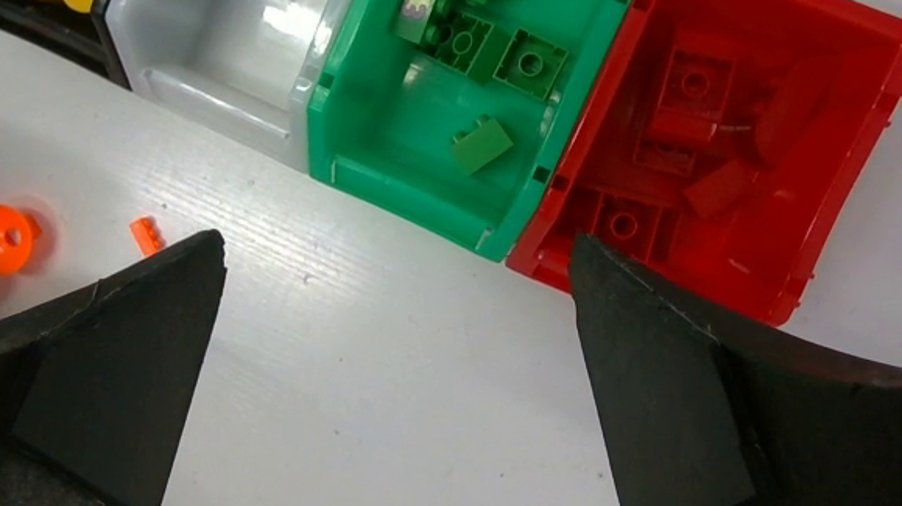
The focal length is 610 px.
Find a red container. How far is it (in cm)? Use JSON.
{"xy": [748, 91], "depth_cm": 31.2}
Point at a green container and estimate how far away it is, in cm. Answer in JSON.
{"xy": [394, 101], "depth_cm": 37.1}
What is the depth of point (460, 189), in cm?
35.5
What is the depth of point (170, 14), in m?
0.35
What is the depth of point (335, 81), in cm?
29.8
